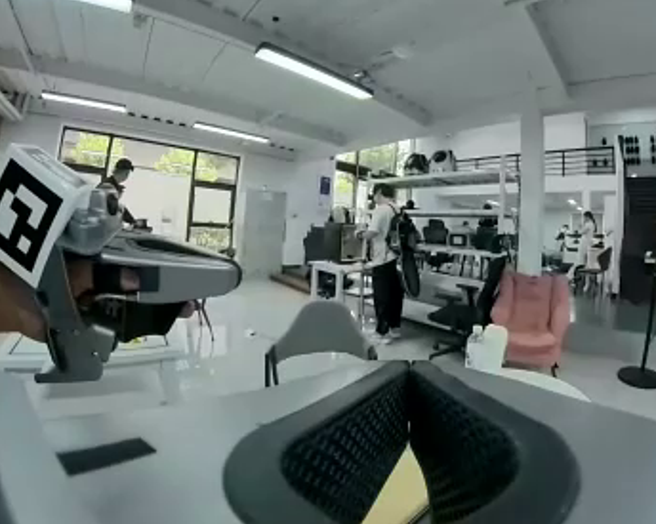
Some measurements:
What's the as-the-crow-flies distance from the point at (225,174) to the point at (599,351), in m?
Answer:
6.757 m
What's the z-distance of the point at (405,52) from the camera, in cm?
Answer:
186.1 cm
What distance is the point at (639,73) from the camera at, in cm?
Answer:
131.6 cm
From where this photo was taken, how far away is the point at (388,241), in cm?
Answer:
292.0 cm
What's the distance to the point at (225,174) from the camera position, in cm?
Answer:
594.3 cm
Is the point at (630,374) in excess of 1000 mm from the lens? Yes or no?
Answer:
yes
